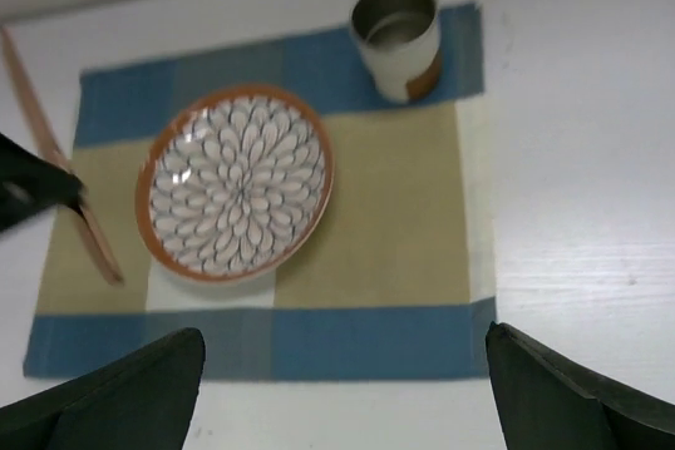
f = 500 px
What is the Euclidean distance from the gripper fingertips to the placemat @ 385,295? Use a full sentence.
From the end effector fingertips to the placemat @ 385,295 it is 0.287 m.

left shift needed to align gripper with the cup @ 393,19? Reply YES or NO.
NO

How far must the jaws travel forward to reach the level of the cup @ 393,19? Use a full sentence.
Along where the gripper points, the separation between its tips and the cup @ 393,19 is 0.393 m.

